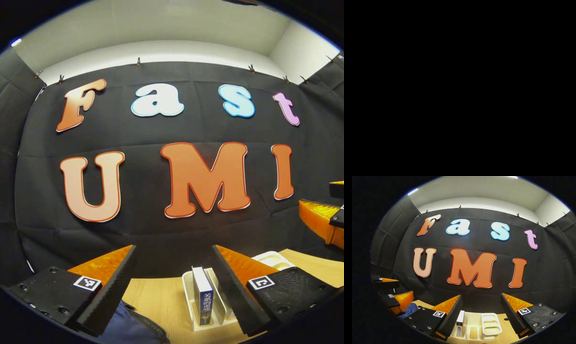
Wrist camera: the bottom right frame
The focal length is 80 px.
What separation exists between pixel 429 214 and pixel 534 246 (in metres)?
1.291

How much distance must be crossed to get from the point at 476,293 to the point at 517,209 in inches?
53.95

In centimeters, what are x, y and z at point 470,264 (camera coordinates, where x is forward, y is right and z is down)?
(54.5, 4.8, 3.8)

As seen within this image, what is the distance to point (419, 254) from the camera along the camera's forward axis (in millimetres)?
638

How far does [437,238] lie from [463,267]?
15.64 inches

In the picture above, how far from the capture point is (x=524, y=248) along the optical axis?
498 millimetres

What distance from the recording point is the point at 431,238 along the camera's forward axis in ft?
2.188

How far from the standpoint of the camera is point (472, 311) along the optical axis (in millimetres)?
532

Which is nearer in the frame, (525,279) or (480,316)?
(480,316)

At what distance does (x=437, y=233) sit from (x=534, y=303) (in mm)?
1277

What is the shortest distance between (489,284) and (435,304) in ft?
1.962

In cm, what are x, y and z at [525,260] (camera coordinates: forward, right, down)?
(47.3, 51.8, 0.2)

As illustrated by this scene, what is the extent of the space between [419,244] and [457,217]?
20.86 inches

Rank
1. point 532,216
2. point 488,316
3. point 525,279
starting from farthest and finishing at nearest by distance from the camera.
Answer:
point 532,216 → point 525,279 → point 488,316

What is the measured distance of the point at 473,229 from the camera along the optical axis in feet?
2.056

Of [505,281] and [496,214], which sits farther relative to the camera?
[496,214]

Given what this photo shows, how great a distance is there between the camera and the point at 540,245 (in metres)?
0.464

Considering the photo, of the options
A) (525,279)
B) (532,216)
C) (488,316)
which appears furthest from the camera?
(532,216)

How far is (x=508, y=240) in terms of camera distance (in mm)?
536

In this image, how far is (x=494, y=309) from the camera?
48.8 cm

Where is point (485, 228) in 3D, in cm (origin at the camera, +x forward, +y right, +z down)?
(60.7, 18.0, -33.3)

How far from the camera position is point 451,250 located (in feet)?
1.943

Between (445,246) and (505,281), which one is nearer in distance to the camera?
(505,281)
